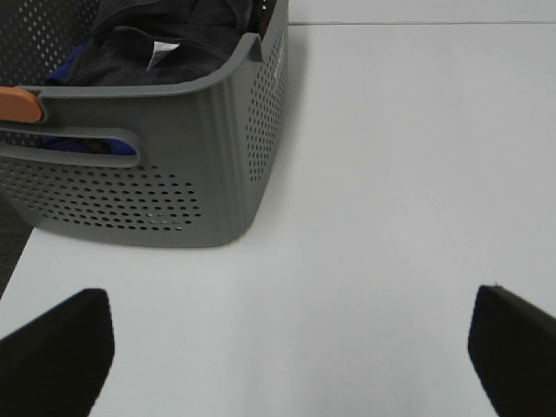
Q: How far are the fingers' ends from the grey perforated basket at (x=184, y=174)?
1) 0.242 m
2) 0.140 m
A: 1) 0.242 m
